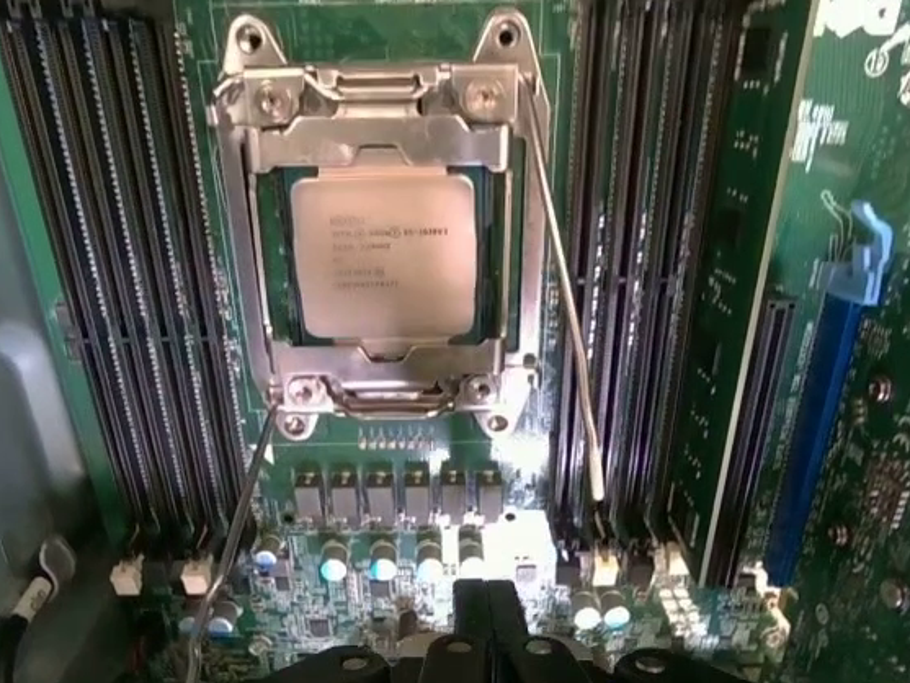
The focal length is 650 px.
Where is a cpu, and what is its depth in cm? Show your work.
Pixel: (384, 252)
Endpoints: (294, 259), (477, 251)
Span in pixels = √((477 - 294)² + (259 - 251)²) = 183 px
Actual span ≈ 4.4 cm
Distance = focal length · actual span / span in pixels = 650 · 4.4 / 183 = 15.6 cm
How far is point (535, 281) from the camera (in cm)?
16.1
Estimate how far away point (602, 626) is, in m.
0.212
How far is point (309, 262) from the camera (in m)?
0.153
